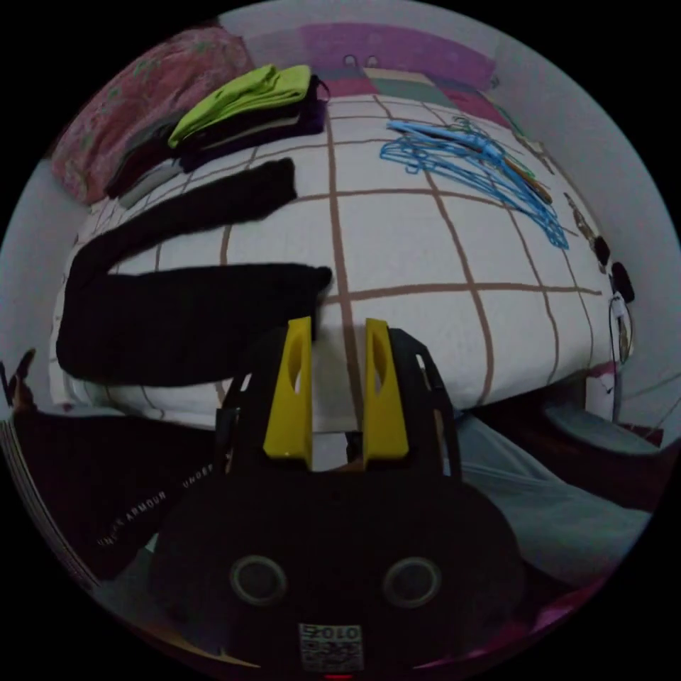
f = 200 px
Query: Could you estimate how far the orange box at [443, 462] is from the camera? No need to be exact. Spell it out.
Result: not found
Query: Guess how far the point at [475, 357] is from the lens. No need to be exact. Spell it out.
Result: twenty-four centimetres
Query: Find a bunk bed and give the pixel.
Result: bunk bed not visible
